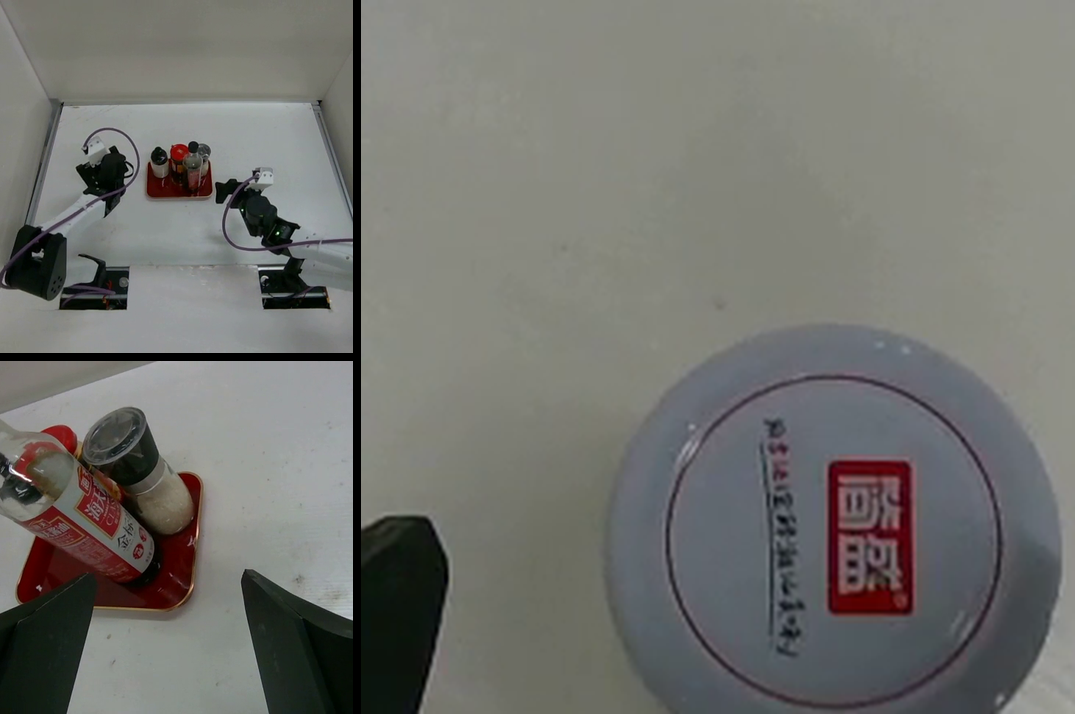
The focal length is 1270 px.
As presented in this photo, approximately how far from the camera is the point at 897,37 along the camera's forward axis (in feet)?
0.984

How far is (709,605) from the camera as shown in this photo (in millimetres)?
164

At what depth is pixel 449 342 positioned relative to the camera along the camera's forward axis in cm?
27.8

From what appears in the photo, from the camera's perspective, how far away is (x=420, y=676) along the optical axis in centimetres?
14.4

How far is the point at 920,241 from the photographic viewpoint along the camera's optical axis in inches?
11.14

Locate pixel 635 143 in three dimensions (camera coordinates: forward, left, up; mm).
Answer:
(292, 18, 48)

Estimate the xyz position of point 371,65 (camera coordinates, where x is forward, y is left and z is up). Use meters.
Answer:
(0.300, 0.079, 0.067)

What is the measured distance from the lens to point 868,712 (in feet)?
0.523

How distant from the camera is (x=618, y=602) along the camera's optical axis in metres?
0.165

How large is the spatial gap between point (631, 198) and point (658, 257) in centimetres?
1.5

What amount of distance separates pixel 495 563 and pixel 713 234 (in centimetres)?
8.5

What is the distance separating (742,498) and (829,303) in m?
0.117

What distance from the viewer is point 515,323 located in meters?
0.279

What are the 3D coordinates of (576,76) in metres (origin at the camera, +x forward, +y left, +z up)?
(0.298, 0.032, 0.065)

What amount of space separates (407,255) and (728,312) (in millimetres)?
72

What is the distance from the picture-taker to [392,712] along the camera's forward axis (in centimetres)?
13.5

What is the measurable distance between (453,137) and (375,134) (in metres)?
0.018
